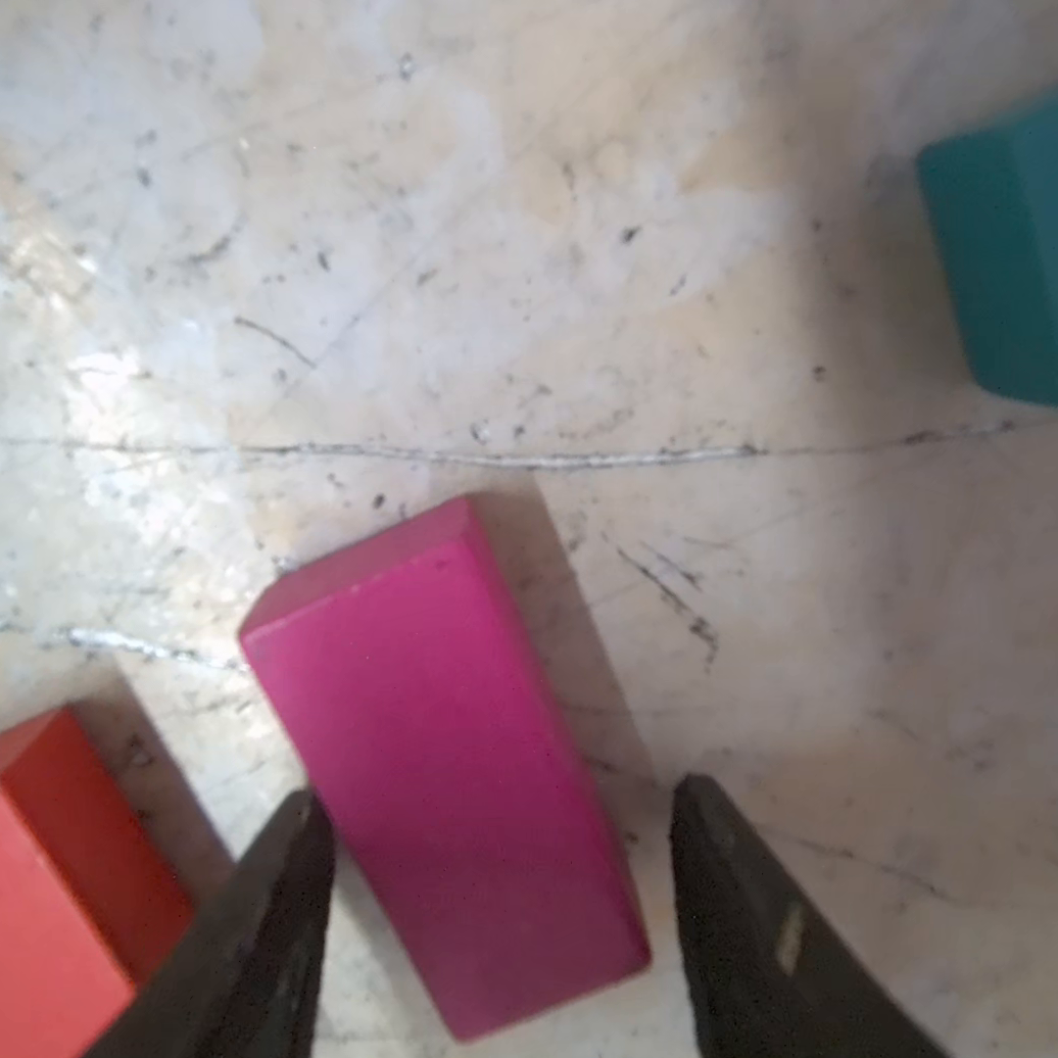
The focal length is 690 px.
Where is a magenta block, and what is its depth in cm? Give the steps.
Pixel: (389, 652)
Edges: (337, 829), (565, 727)
Size in pixels = sqrt((565 - 337)^2 + (829 - 727)^2) = 250 px
Physical size: about 2.9 cm
Distance = focal length * physical size / size in pixels = 690 * 2.9 / 250 = 8.0 cm
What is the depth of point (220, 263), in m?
0.084
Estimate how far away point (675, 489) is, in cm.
9.2
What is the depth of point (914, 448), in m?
0.092
